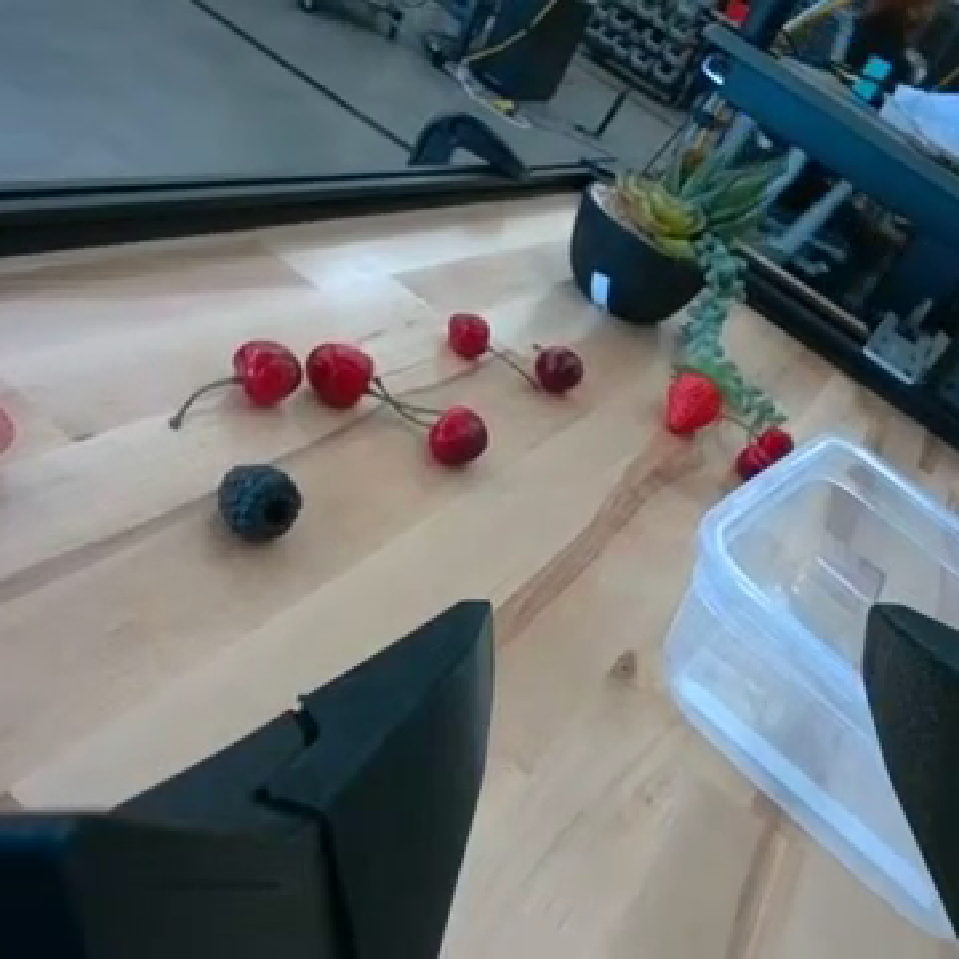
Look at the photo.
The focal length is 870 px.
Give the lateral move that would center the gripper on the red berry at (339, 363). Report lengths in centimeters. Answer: The side offset from the fingertips to the red berry at (339, 363) works out to 11.7 centimeters left.
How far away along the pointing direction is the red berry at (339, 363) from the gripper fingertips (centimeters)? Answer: Moving straight along its axis, the tool tip reaches the level of the red berry at (339, 363) after 24.5 centimeters.
